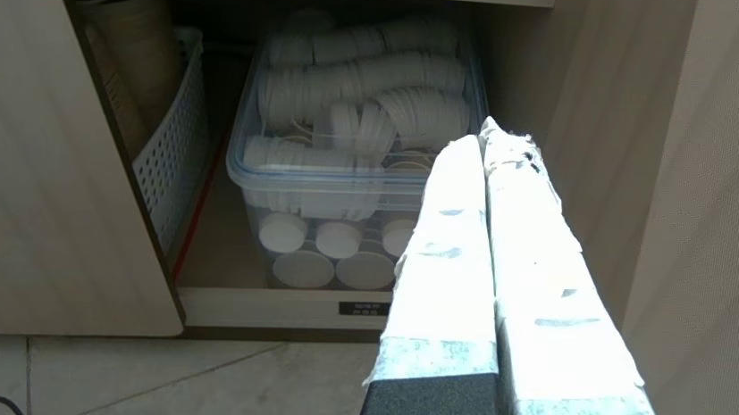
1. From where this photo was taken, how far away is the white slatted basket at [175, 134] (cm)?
77.3 centimeters
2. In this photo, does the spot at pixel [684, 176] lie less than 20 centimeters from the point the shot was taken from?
No
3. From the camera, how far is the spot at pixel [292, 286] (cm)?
79.5 centimeters
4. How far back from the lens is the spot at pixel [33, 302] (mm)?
735 millimeters
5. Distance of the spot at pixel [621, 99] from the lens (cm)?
38.5 centimeters
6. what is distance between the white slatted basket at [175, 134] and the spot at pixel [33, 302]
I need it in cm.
25.7 centimeters
